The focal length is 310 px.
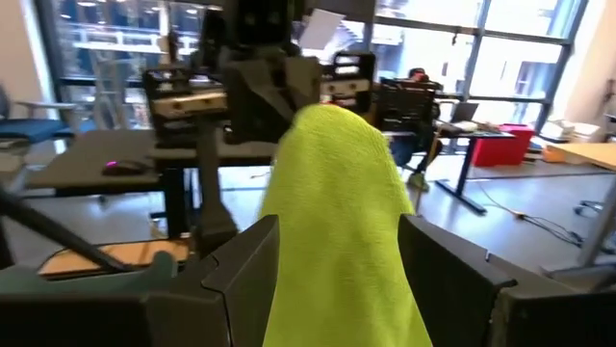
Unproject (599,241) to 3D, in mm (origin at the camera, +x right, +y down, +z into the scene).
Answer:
(1952, 466, 2117)

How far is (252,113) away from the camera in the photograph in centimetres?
22.7

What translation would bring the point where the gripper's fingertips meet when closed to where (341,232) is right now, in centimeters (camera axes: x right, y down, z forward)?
(0.4, 1.4, 6.1)

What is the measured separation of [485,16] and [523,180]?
2048 millimetres

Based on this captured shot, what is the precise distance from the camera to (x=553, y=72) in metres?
4.216

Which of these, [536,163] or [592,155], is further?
[536,163]

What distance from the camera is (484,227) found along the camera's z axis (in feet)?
8.911

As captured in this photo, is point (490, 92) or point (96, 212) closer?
point (96, 212)

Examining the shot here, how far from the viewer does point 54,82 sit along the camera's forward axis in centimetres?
296.1

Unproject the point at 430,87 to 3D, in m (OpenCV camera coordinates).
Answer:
(0.875, -0.646, 2.335)

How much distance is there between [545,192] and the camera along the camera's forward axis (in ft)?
11.617

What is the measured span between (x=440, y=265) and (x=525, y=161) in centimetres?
526.4

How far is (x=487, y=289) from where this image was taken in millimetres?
61

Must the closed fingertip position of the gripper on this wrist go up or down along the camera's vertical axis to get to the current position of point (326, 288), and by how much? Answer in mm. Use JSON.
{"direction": "down", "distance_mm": 44}

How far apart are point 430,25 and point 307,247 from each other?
13.703ft

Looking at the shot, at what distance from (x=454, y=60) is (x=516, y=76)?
3.182 feet

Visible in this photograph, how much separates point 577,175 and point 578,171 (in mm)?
296

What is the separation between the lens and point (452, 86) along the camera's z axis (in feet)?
13.116

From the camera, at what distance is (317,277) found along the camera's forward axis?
169mm

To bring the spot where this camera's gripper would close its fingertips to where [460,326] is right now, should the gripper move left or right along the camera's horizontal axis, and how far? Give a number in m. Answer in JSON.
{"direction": "right", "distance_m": 0.022}

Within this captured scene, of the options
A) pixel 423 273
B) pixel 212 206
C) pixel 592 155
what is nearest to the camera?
pixel 423 273

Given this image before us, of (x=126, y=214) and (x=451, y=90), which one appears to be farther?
(x=451, y=90)

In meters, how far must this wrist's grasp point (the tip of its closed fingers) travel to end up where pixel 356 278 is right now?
0.070

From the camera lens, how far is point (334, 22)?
3.068 metres

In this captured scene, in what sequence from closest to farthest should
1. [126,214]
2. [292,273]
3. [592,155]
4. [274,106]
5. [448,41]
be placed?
[292,273], [274,106], [592,155], [126,214], [448,41]

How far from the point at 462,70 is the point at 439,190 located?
1665 mm

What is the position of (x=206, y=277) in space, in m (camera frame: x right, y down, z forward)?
(-0.022, 0.021, 0.063)
